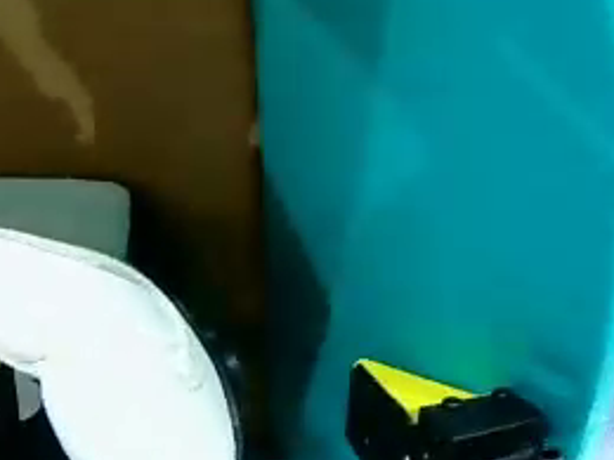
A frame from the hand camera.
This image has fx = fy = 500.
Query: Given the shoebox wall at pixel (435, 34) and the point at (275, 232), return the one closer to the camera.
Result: The shoebox wall at pixel (435, 34)
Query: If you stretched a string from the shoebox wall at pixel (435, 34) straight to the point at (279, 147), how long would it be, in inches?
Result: 3.2 in
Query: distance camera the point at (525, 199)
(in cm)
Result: 8.0 cm
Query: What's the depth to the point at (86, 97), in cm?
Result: 14.8 cm
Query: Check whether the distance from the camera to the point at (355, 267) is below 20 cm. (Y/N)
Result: Y
